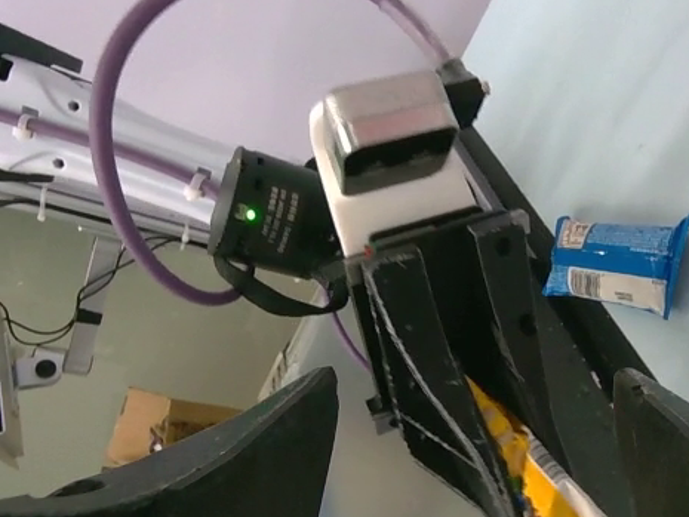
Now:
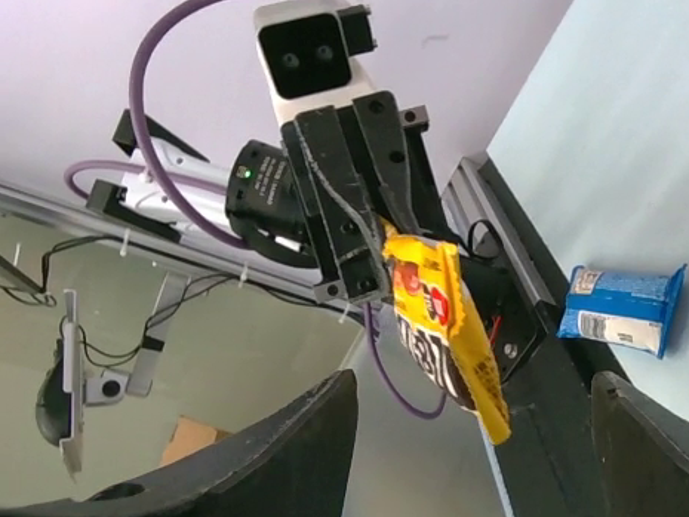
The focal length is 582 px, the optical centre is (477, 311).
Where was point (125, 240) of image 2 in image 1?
[41, 203]
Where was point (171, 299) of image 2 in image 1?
[104, 267]
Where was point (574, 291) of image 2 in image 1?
[561, 245]
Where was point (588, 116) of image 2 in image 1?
[565, 48]
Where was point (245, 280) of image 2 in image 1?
[187, 242]
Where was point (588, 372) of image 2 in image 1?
[582, 335]
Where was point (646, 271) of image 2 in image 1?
[644, 222]
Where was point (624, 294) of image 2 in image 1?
[621, 248]
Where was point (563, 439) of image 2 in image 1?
[558, 406]
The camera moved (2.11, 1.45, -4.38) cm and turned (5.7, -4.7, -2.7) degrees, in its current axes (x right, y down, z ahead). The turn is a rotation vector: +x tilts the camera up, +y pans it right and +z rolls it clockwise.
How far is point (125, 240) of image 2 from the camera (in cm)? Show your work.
Same point in image 1: (41, 203)
Lens distortion: too large to triangulate
Depth by eye ≈ 78.8 cm
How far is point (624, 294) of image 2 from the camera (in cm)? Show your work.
Same point in image 1: (621, 248)
Lens distortion: small
With the camera's turn undone = (621, 248) rotated by (-5.7, 4.7, 2.7) degrees = (673, 313)
Shift in x = 673 − 624 = 49 px
Pixels from centre = 673 − 477 = 196 px
Depth = (focal length × move right − pixels from centre × move ahead) ÷ shift = (582 × 2.11 − 196 × (-4.38)) ÷ 49 = (1228.02 − (-858.48)) ÷ 49 = 2086.5 ÷ 49 = 42.6 cm
